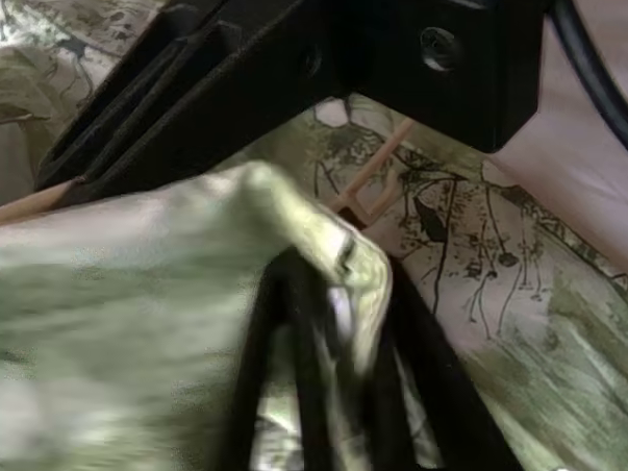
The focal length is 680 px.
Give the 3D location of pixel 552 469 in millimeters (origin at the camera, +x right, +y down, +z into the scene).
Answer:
(100, 99, 281)

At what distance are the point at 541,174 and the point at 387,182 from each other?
0.077 m

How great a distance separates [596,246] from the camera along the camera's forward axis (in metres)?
0.327

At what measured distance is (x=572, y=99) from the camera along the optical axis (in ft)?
1.179

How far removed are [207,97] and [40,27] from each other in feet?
0.798

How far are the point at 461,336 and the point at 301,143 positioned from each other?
11.9cm

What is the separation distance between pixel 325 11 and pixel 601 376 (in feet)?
0.735

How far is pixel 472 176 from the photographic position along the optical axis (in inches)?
13.10

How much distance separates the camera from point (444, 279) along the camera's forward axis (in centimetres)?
31.0

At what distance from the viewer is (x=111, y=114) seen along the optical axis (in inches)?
5.65

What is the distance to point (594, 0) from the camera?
0.388m

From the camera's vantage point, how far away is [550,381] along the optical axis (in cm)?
29.8

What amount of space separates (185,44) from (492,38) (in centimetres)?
6.3

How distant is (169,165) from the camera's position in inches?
5.49

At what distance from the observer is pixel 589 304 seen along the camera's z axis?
311mm

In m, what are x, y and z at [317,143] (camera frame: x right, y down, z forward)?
(0.000, -0.044, 0.333)

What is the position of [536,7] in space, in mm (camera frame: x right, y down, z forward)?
(44, -45, 140)
